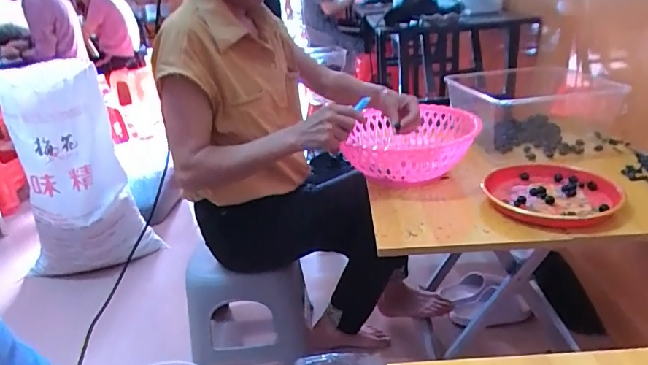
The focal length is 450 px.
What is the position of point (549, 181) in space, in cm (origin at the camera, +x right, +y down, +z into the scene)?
(43.9, -0.2, 87.8)

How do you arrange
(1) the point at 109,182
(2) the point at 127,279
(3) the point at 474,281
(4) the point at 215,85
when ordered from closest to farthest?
(4) the point at 215,85
(3) the point at 474,281
(1) the point at 109,182
(2) the point at 127,279

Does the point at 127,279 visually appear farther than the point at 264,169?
Yes

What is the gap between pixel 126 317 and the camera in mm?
1713

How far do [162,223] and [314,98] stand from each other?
2.741 ft

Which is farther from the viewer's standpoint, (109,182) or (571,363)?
(109,182)

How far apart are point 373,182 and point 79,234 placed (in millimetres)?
1145

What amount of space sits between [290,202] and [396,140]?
0.964 feet

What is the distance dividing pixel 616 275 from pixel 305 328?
81.5 centimetres

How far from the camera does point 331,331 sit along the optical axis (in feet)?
3.820

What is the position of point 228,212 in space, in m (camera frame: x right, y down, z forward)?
(-0.208, 0.064, 0.980)

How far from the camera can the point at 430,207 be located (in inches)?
34.27

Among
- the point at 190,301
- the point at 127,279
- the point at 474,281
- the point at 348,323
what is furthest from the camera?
the point at 127,279

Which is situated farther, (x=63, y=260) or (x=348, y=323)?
(x=63, y=260)

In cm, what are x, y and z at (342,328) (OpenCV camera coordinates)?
(5.0, 38.8, 120.3)

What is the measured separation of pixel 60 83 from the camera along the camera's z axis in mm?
1361

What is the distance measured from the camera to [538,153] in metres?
1.024

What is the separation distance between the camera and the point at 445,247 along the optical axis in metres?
0.707

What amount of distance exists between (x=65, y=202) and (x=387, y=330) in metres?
1.101

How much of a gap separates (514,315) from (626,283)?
290 mm

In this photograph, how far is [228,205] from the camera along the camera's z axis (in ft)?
3.052

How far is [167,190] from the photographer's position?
1.948 m

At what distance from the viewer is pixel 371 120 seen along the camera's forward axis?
3.451 ft
